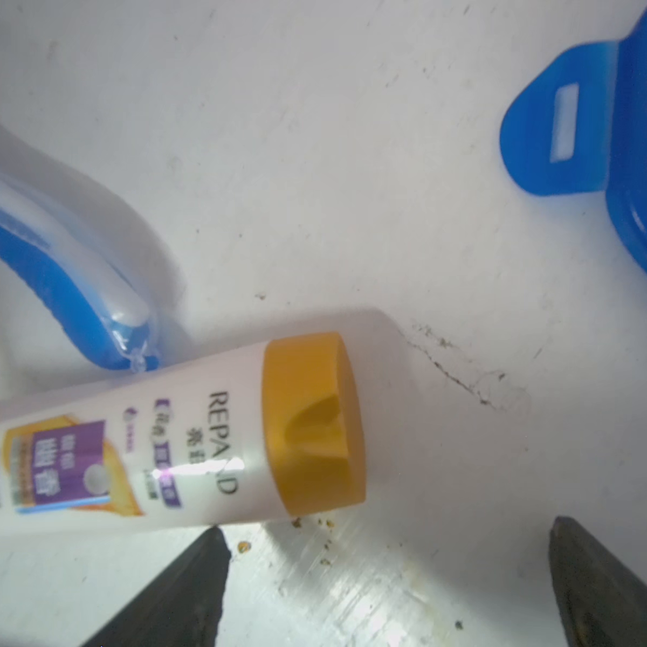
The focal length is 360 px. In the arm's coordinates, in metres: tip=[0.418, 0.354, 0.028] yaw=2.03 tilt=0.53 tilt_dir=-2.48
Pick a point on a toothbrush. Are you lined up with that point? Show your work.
Toothbrush: pixel (35, 246)
Where the gripper would land: (372, 532)
Gap right in the picture ≈ -0.099 m
Gap up in the picture ≈ 0.077 m
Picture right, in the arm's axes = (cos(yaw), sin(yaw)) = (cos(2.03), sin(2.03)) = (-0.443, 0.896)
Picture up, in the arm's axes = (-sin(yaw), cos(yaw)) = (-0.896, -0.443)
Move = gap right × picture right + gap up × picture up = -0.099 × (-0.443, 0.896) + 0.077 × (-0.896, -0.443) = (-0.025, -0.123) m
Target = tip + move = (0.418, 0.354) + (-0.025, -0.123) = (0.393, 0.231) m
Distance to move = √((-0.025)² + (-0.123)²) = 0.126 m
Lined up (within 0.02 m)? 0.126 ≥ 0.02, so no
